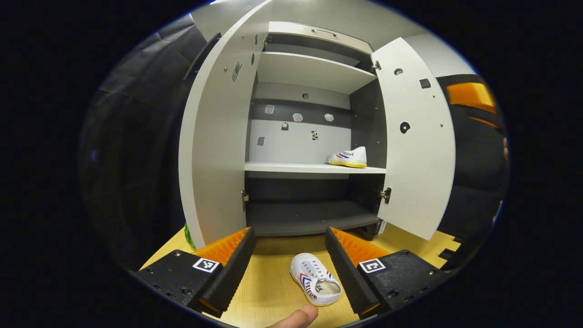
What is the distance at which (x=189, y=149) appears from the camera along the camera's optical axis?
3.92 inches

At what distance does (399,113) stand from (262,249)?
0.682 metres

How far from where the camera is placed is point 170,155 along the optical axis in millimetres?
600

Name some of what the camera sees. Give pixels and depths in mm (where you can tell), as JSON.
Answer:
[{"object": "cabinet", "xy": [314, 69], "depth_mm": 469}, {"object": "worktop", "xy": [268, 291]}, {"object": "white shoe", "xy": [315, 285]}]

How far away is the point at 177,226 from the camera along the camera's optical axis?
0.583 meters

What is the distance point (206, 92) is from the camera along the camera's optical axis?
0.104 metres

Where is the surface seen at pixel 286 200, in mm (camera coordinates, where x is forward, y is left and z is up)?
(607, 21, -175)

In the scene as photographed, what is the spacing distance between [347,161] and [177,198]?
0.890m

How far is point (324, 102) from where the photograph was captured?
63.2 centimetres

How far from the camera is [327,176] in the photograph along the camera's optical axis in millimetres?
628

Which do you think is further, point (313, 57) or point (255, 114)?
point (255, 114)

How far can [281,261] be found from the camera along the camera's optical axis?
0.341 m

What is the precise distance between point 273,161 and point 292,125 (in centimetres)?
20.2

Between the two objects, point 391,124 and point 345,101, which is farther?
point 345,101

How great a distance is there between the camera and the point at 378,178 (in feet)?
1.521

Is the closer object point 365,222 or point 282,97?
point 365,222

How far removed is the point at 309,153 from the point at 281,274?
21.31 inches

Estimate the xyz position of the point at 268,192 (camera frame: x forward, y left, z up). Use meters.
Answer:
(0.594, 0.095, -0.129)
